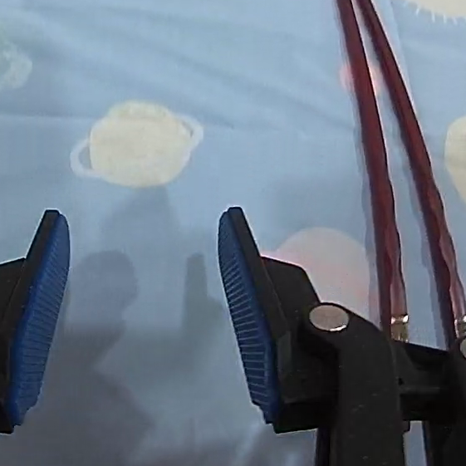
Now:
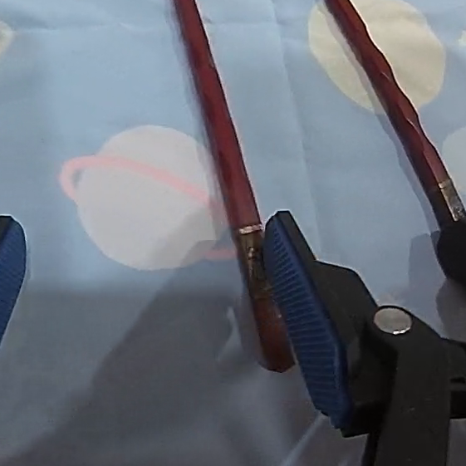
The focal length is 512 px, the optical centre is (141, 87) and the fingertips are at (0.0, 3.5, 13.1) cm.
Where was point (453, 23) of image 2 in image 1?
out of view
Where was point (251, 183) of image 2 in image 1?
[404, 282]
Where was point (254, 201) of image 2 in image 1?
[405, 297]
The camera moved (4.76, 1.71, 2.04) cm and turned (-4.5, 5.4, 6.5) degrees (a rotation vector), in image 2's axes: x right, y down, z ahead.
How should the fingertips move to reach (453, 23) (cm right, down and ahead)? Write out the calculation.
Match in image 1: out of view, so can't triangulate
Depth ≈ 17.2 cm
Right of the camera ≈ 12.2 cm
Down from the camera ≈ -2.5 cm
From the fingertips = (right, down, depth) − fingertips = (12.2, -2.5, 17.2) − (0.0, 3.5, 13.1) = (12.2, -6.0, 4.1) cm
Would the fingertips close on that exact spot? no
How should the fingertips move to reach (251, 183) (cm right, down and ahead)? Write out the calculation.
Match in image 1: (404, 282)
Lens distortion: too large to triangulate
Depth ≈ 14.1 cm
Right of the camera = (x − centre x) × depth / focal length = (251 − 141) × 14.1 / 512 = 3.0 cm
Down from the camera = (y − centre y) × depth / focal length = (183 − 87) × 14.1 / 512 = 2.6 cm
From the fingertips = (right, down, depth) − fingertips = (3.0, 2.6, 14.1) − (0.0, 3.5, 13.1) = (3.0, -0.9, 1.0) cm
Would the fingertips close on that exact spot? maybe
